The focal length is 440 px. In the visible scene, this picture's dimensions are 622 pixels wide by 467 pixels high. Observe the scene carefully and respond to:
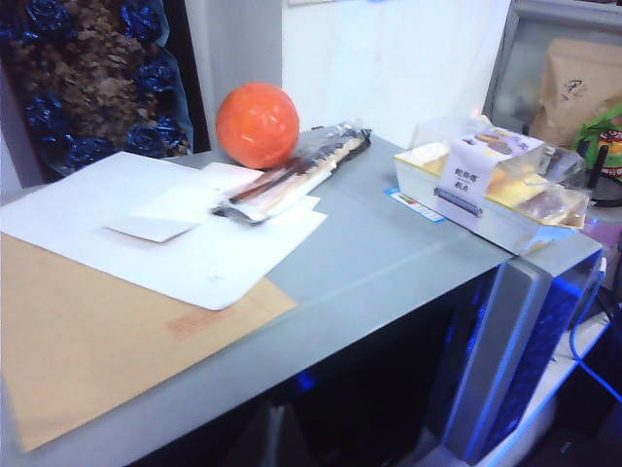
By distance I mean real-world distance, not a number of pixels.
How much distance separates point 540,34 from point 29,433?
3.747 ft

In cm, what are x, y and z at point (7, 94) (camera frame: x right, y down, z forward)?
(-31.7, -14.2, 44.8)

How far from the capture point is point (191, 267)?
28.4cm

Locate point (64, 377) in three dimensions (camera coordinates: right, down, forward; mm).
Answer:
(-121, 68, 210)

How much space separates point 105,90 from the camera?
1.677 feet

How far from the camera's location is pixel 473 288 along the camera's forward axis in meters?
0.30

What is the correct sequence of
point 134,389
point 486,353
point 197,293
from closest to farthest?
point 134,389 < point 197,293 < point 486,353

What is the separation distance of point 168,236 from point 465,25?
0.74m

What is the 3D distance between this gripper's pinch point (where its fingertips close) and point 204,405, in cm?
12.4

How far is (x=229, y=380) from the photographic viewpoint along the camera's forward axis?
21.6 centimetres

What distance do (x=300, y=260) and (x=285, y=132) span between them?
0.13 meters

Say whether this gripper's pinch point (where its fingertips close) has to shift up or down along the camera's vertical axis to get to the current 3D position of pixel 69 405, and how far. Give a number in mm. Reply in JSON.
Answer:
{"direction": "down", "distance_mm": 38}

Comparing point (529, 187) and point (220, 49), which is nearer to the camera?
point (529, 187)

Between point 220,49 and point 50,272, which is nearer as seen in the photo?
point 50,272

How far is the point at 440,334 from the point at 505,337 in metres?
0.05

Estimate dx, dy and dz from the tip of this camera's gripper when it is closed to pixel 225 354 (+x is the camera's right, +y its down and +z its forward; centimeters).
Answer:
(-3.9, 2.4, 13.3)

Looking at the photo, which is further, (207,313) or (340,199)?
(340,199)

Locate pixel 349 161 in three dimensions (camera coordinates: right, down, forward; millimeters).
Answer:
(30, -73, 440)

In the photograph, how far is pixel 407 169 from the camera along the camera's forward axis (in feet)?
1.20

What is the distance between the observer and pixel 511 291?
12.27 inches

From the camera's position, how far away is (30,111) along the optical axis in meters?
0.46

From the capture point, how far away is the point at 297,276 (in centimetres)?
28.3

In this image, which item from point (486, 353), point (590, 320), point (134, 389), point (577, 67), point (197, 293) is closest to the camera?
point (134, 389)

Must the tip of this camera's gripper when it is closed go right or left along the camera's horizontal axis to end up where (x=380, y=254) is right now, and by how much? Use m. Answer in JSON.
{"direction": "right", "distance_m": 0.052}

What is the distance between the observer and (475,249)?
32.1cm

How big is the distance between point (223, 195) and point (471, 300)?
20.7cm

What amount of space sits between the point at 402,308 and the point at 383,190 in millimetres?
152
